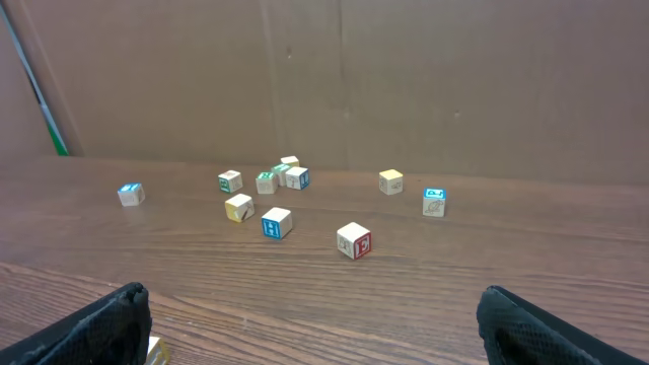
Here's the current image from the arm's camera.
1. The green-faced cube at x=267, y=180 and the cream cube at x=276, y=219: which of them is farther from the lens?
green-faced cube
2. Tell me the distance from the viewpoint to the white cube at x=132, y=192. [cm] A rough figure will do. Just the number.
57
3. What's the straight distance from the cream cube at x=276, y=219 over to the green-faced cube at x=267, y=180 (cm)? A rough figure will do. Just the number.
14
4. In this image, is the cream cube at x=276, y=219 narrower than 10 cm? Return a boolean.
True
